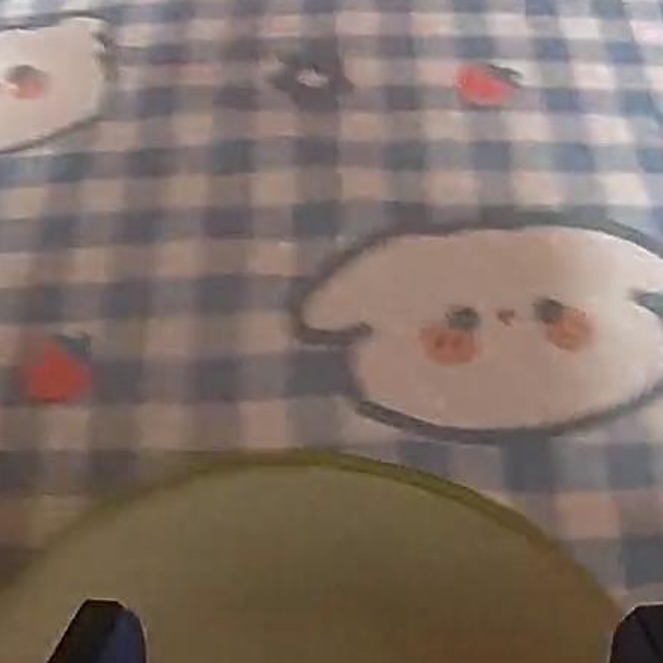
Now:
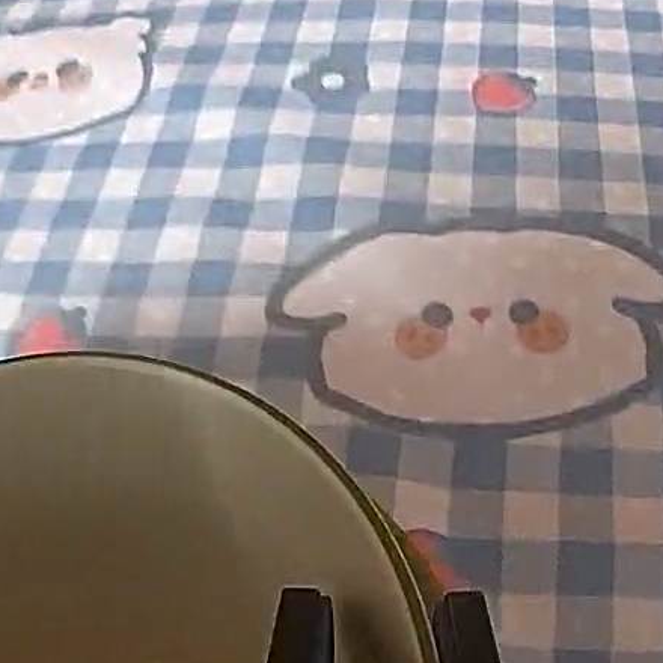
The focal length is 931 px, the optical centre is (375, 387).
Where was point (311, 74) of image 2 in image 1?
[286, 72]
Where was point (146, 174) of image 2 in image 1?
[128, 185]
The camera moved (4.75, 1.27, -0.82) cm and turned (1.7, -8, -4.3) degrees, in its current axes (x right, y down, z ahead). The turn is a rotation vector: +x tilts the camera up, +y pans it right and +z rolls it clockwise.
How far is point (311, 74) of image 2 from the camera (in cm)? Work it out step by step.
In image 1: (286, 72)
Lens distortion: too large to triangulate
Depth ~ 34.6 cm
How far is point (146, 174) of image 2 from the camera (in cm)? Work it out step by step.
In image 1: (128, 185)
Lens distortion: too large to triangulate
Depth ~ 32.5 cm
